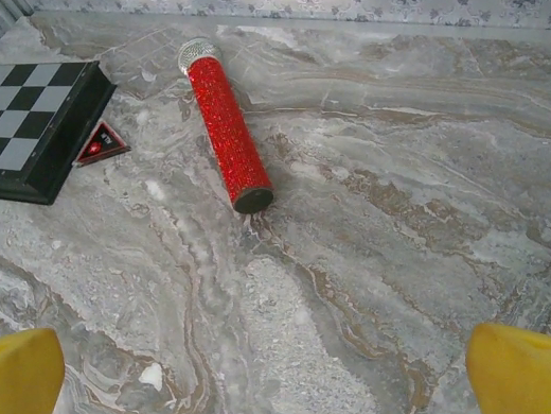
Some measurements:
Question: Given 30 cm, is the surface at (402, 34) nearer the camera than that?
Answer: no

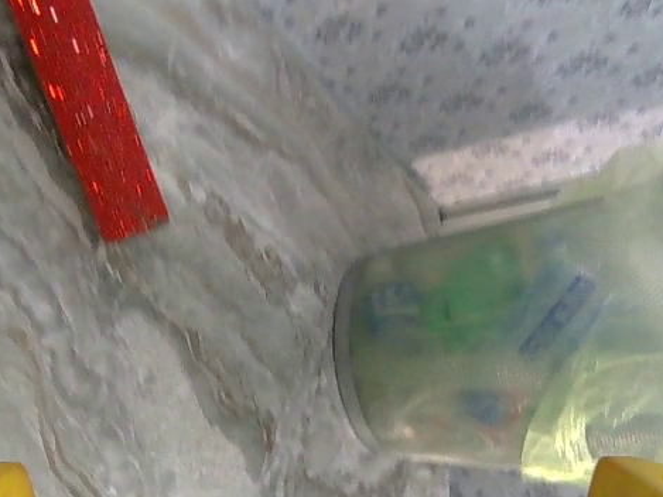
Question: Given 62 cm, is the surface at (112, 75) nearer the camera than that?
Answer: yes

